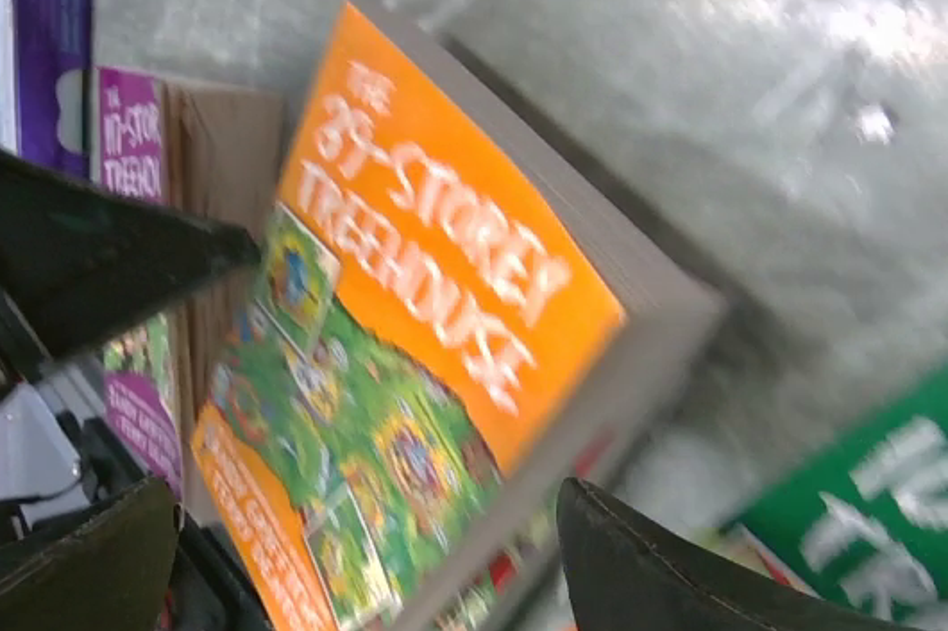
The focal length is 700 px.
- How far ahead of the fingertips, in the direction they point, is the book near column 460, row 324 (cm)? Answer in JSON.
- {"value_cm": 4.5}
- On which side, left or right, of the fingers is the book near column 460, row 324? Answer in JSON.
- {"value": "right"}
